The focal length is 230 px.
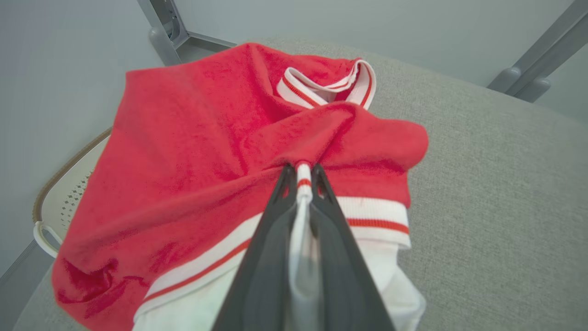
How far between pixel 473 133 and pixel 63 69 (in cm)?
63.3

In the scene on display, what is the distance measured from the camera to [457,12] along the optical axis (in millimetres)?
441

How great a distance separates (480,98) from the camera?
263mm

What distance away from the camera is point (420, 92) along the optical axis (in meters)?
0.261

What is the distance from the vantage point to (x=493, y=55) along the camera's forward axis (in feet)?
1.558

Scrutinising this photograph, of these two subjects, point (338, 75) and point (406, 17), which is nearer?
point (338, 75)

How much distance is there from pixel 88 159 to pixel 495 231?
0.668 meters

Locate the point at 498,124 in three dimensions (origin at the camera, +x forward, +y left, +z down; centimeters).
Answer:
(23.9, -22.5, -3.7)

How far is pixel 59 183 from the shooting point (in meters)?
0.428

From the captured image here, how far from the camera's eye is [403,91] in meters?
0.259

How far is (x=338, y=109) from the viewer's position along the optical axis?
15.1cm

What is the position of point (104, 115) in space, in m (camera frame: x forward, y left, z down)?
(0.480, 0.415, -0.095)

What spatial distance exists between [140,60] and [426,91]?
576 millimetres

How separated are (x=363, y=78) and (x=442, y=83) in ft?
0.530

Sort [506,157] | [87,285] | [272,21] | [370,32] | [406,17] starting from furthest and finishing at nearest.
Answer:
[272,21]
[370,32]
[406,17]
[506,157]
[87,285]

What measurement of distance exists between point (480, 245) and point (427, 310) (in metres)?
0.070

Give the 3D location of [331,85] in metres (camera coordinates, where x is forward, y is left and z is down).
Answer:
(0.180, -0.030, -0.058)

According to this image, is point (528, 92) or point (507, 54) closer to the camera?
point (507, 54)

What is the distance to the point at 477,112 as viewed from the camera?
247 mm

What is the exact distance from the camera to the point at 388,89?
26.0 centimetres

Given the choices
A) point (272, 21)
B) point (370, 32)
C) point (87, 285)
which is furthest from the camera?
point (272, 21)

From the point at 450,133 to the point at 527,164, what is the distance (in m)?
0.077

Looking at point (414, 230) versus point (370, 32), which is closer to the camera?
point (414, 230)
